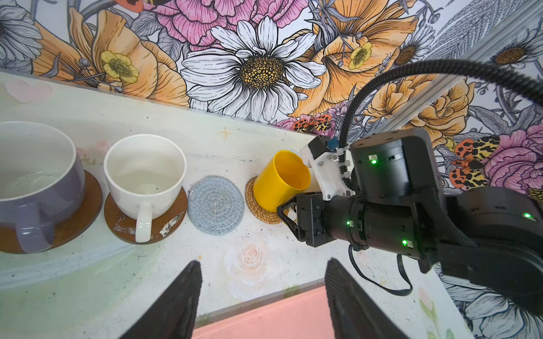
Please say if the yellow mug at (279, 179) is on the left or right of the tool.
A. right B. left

A

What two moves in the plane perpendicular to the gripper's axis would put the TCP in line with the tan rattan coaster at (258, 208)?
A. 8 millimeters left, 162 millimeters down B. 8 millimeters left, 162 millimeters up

A

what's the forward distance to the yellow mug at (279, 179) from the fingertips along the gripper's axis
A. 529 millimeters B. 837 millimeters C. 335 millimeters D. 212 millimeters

D

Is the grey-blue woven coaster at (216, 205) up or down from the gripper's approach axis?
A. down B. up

A

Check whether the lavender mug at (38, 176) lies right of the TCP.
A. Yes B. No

B

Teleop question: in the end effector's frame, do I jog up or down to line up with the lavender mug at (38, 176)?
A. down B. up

A

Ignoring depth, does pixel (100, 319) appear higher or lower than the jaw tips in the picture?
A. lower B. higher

A

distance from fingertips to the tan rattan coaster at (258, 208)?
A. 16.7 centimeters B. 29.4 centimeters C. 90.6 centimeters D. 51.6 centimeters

B

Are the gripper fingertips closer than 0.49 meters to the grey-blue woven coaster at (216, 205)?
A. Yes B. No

A

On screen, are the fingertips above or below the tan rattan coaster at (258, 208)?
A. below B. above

A

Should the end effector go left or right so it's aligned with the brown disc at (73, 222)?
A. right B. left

B

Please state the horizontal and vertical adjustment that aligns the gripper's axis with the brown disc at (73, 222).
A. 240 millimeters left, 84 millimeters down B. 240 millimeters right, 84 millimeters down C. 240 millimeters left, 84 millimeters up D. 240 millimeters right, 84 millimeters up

A

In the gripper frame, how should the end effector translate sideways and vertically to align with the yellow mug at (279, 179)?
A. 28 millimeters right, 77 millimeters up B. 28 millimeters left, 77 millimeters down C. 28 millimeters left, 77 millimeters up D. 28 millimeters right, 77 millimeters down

D

